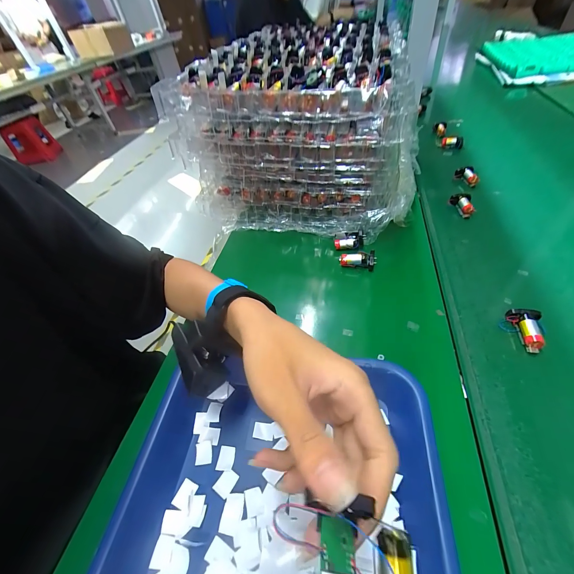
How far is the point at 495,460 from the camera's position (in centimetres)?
24.7

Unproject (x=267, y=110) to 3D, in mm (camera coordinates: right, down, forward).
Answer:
(-24, -215, 328)

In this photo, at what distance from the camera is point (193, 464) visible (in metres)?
0.255

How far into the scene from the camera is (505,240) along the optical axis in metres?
0.435

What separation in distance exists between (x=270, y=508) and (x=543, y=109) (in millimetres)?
1188

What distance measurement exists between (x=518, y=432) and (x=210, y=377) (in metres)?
0.292

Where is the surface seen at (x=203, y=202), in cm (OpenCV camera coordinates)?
(-14.9, -15.1, 48.3)

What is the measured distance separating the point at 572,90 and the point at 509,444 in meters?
1.137

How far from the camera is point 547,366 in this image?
0.291m

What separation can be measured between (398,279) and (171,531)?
50.6 cm

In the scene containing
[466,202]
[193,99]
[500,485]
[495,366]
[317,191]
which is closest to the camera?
[500,485]

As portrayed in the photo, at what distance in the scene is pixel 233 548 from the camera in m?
0.214

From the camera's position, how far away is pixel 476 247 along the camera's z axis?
0.421m

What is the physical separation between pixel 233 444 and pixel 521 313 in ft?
1.164

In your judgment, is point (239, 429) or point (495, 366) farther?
point (495, 366)

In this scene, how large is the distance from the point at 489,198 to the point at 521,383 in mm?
379

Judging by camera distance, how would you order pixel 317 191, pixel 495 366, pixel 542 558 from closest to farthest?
pixel 542 558 < pixel 495 366 < pixel 317 191

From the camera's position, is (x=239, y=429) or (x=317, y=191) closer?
(x=239, y=429)

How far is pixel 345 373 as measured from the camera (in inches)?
6.30

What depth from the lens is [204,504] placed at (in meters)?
0.234

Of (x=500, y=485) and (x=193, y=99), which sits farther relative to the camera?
(x=193, y=99)

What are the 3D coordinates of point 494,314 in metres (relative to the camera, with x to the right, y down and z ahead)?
(0.263, 0.035, 0.344)

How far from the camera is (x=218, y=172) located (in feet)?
1.425
